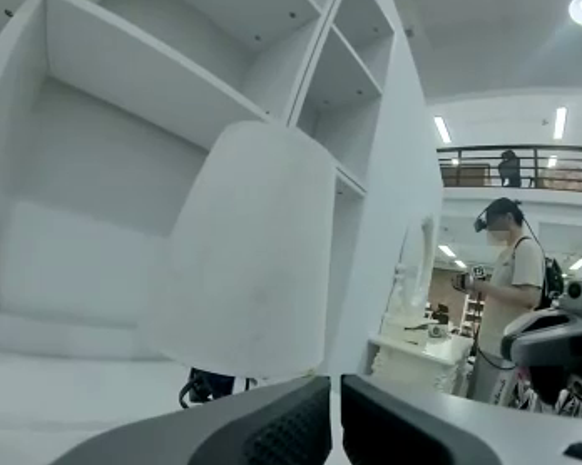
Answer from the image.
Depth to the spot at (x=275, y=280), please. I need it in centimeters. I'd estimate 16.4 centimeters.
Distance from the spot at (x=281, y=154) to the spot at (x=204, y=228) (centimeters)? About 7.4 centimeters, straight-line.
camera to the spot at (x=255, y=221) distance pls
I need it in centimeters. 16.8 centimeters or so.
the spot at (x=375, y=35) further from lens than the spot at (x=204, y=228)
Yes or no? yes
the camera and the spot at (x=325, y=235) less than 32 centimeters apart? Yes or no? yes
